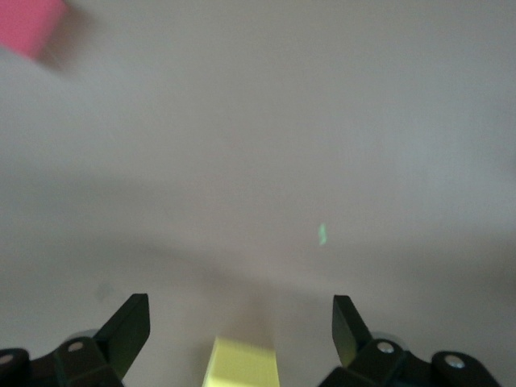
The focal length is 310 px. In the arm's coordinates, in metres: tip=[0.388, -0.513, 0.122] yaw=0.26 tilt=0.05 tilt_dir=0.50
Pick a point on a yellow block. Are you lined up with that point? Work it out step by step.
Yellow block: pixel (240, 365)
Where the gripper would land: (243, 252)
Offset right in the image ≈ -0.004 m
Offset up in the image ≈ -0.098 m
Image right, in the arm's axes = (cos(yaw), sin(yaw)) = (cos(0.26), sin(0.26)) = (0.966, 0.257)
Image up, in the arm's axes = (-sin(yaw), cos(yaw)) = (-0.257, 0.966)
Move = offset right * image right + offset up * image up = -0.004 * (0.966, 0.257) + (-0.098) * (-0.257, 0.966) = (0.021, -0.096) m
New position = tip + move = (0.388, -0.513) + (0.021, -0.096) = (0.409, -0.609) m
Distance to move = sqrt(0.021^2 + (-0.096)^2) = 0.098 m
Lined up (within 0.02 m)? 0.098 >= 0.02, so no
